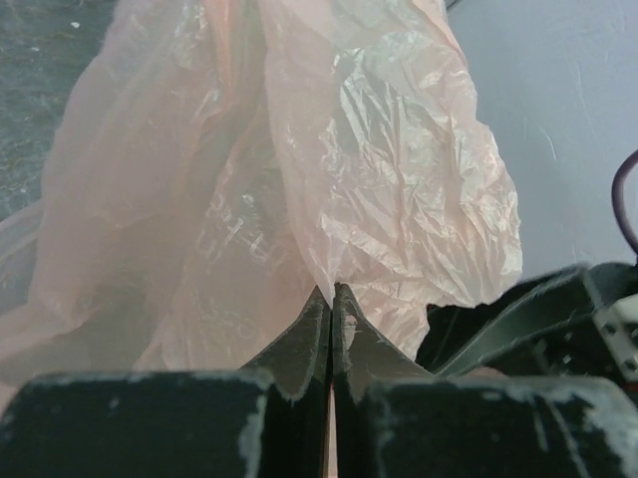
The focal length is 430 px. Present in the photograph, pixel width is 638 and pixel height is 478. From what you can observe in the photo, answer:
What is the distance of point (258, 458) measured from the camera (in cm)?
3.4

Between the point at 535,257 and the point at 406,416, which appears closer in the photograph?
the point at 406,416

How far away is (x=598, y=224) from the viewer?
689 millimetres

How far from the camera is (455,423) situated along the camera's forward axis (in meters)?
0.031

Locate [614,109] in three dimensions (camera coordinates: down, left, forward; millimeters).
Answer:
(-207, -469, 657)

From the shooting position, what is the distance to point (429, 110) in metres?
0.136

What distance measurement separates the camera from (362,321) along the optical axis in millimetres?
106

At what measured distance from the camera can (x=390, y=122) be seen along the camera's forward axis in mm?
136

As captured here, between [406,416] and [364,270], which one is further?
[364,270]

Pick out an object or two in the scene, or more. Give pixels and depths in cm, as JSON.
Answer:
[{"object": "bag", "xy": [307, 179], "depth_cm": 13.3}]

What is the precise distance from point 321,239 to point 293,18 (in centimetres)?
7.0

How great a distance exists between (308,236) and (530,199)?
0.749 meters

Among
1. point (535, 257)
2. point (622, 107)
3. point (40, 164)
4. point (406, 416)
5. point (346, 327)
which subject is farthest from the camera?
point (535, 257)

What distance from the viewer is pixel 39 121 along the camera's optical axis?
41.8 centimetres

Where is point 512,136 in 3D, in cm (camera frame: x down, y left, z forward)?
(-19.0, -36.1, 78.4)

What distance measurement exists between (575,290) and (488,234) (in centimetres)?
8.6

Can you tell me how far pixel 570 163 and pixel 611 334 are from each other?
613 mm

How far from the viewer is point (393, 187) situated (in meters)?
0.138
